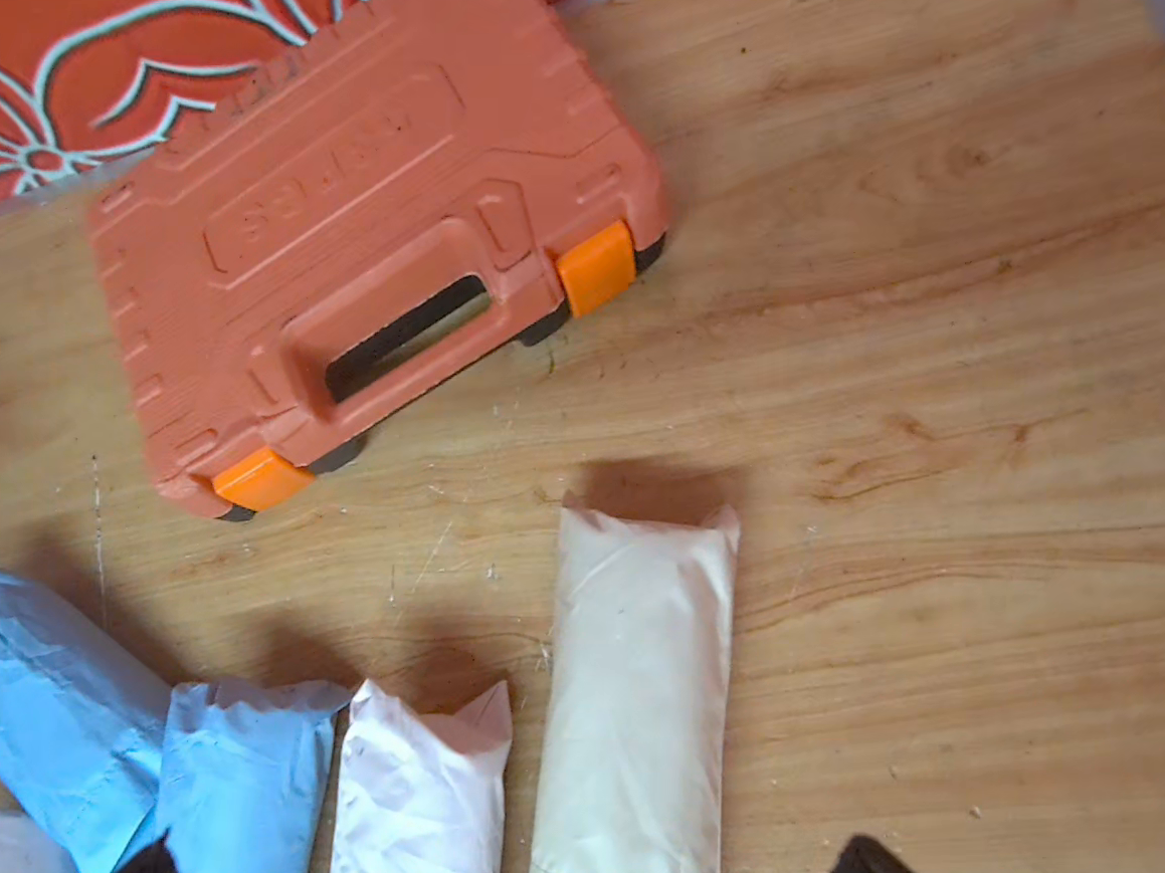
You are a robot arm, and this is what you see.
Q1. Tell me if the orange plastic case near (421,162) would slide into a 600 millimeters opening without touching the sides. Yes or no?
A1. yes

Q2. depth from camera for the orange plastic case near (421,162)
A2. 318 millimeters

